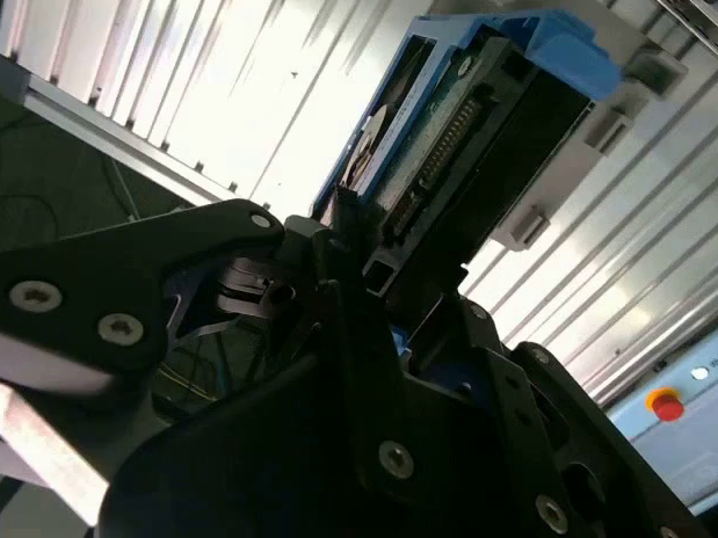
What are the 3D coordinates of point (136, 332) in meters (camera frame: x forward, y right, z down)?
(0.069, -0.034, 0.010)

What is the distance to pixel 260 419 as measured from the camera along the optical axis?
0.068 metres

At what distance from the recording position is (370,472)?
0.201ft

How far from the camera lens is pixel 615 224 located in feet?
1.630

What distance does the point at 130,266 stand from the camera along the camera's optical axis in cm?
8.0

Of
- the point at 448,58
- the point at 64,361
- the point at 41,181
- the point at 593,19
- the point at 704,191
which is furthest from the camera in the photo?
the point at 41,181

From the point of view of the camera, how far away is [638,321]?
1.742ft

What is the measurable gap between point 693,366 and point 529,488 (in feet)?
2.089

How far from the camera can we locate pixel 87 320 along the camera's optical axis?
0.067 meters

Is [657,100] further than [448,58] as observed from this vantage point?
Yes

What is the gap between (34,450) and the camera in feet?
0.211

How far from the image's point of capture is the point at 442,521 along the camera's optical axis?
2.60 inches

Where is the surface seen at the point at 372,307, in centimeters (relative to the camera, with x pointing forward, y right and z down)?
(9.6, 0.3, 0.8)

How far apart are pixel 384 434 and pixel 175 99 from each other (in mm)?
423

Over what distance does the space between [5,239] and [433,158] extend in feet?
5.524

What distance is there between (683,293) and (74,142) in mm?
1424

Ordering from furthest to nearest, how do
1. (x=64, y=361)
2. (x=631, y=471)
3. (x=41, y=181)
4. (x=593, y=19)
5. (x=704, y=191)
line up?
(x=41, y=181)
(x=704, y=191)
(x=593, y=19)
(x=631, y=471)
(x=64, y=361)

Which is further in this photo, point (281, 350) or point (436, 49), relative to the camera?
point (436, 49)

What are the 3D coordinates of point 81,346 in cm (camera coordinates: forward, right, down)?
(6.3, -3.8, 1.1)

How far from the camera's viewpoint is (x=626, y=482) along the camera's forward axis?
0.091 metres

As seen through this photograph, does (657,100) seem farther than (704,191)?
No

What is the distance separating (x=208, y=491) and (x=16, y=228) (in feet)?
5.491

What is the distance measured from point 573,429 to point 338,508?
66mm
